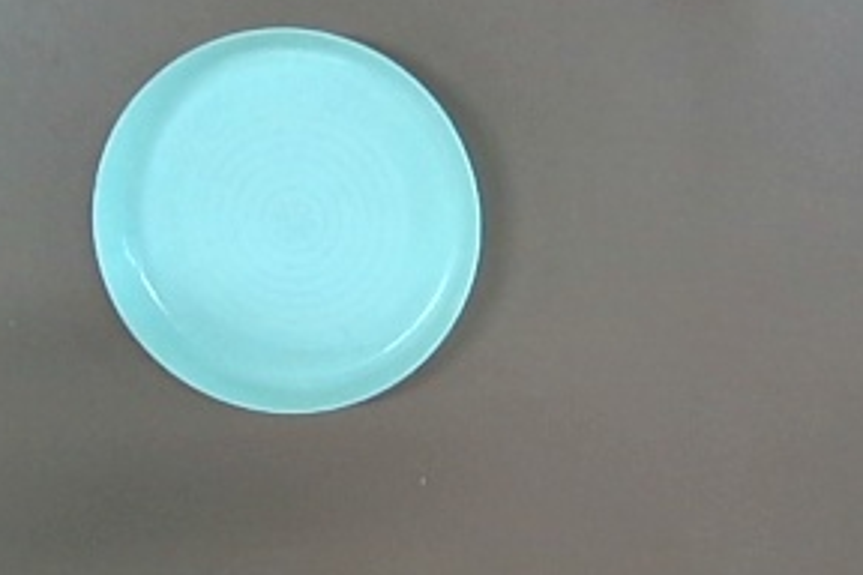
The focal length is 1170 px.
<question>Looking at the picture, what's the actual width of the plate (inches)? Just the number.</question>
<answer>7</answer>
